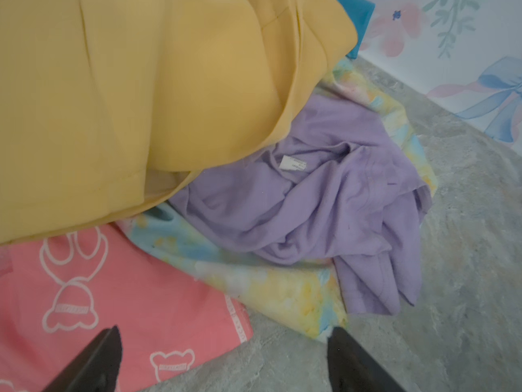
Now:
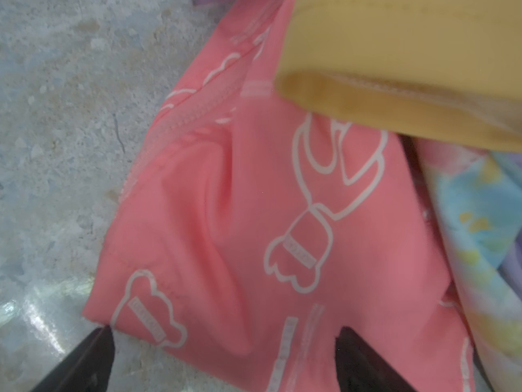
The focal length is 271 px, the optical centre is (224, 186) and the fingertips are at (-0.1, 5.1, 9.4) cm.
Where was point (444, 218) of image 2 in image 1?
[143, 250]
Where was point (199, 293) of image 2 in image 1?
[23, 366]
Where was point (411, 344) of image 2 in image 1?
[173, 316]
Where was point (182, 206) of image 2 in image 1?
out of view
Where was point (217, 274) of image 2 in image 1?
[29, 349]
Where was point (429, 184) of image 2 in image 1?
[128, 238]
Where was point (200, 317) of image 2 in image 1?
[32, 379]
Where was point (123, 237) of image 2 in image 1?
out of view
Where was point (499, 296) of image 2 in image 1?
[196, 268]
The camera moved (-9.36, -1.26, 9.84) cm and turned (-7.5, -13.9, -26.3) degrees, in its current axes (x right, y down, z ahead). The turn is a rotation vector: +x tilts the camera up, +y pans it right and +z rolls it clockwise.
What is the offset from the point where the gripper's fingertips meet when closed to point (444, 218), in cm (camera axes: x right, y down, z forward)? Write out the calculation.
Same point in image 1: (143, 250)
Lens distortion: small
With the camera's turn undone = (143, 250) rotated by (7.5, 13.9, 26.3) degrees = (199, 187)
Shift in x = 199 - 444 = -245 px
Pixels from centre = 199 - 224 = -25 px
Depth = (focal length * move right - pixels from centre * move ahead) / shift = (271 * (-9.36) - (-25) * 9.84) / (-245) = (-2536.56 - (-246)) / (-245) = -2290.56 / (-245) = 9.3 cm
Right of the camera = (x - centre x) * depth / focal length = (444 - 224) * 9.3 / 271 = 7.5 cm
Down from the camera = (y - centre y) * depth / focal length = (218 - 186) * 9.3 / 271 = 1.1 cm
Offset = (right, down, depth) - fingertips = (7.5, 1.1, 9.3) - (-0.1, 5.1, 9.4) = (7.6, -4.0, -0.1) cm
Is that point where the fingertips would close? no
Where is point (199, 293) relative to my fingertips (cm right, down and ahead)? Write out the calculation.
Same point in image 1: (23, 366)
Lens distortion: small
With the camera's turn undone = (23, 366) rotated by (7.5, 13.9, 26.3) degrees = (78, 226)
Shift in x = 78 - 199 = -121 px
Pixels from centre = 78 - 224 = -146 px
Depth = (focal length * move right - pixels from centre * move ahead) / shift = (271 * (-9.36) - (-146) * 9.84) / (-121) = (-2536.56 - (-1436.64)) / (-121) = -1099.92 / (-121) = 9.1 cm
Right of the camera ~ -0.8 cm
Down from the camera ~ 3.3 cm
Offset = (right, down, depth) - fingertips = (-0.8, 3.3, 9.1) - (-0.1, 5.1, 9.4) = (-0.7, -1.8, -0.3) cm
Is that point where the fingertips would close? maybe
